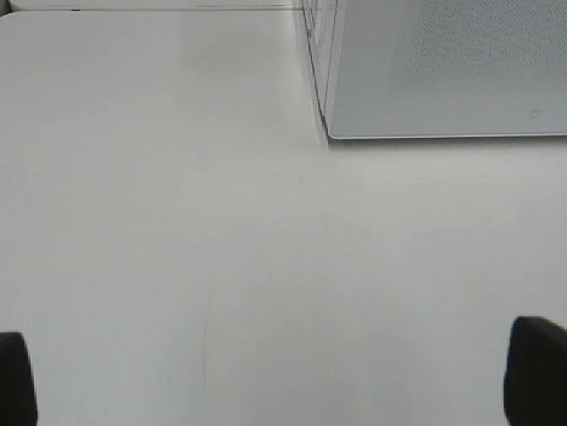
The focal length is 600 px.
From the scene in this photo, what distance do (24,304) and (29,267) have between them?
0.106 feet

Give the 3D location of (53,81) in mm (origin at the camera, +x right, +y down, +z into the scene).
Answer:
(-230, -131, 594)

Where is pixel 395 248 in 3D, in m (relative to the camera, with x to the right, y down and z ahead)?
(0.086, 0.027, 0.465)

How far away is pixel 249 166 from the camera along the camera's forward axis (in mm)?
521

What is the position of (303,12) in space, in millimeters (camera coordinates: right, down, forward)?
(22, -231, 695)

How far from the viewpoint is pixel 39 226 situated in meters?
0.466

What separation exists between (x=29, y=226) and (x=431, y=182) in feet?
1.077

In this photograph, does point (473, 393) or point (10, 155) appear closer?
point (473, 393)

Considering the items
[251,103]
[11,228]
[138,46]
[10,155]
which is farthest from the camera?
[138,46]

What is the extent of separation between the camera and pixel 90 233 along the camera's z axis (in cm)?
46.3

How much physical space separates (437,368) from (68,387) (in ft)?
0.773

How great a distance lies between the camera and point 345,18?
0.445m

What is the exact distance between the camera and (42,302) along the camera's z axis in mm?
419

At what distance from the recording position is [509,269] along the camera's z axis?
455 mm

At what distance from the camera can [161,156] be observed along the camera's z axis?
1.724ft

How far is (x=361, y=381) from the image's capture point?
0.389 m

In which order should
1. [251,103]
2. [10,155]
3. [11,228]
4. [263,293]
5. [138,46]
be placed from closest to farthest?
[263,293] → [11,228] → [10,155] → [251,103] → [138,46]

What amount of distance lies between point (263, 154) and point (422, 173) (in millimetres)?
138

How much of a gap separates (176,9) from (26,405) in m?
0.643

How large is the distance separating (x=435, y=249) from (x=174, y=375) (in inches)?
8.51

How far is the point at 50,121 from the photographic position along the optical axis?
55.2 cm

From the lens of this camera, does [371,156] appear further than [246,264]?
Yes

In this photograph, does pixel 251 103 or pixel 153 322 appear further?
pixel 251 103
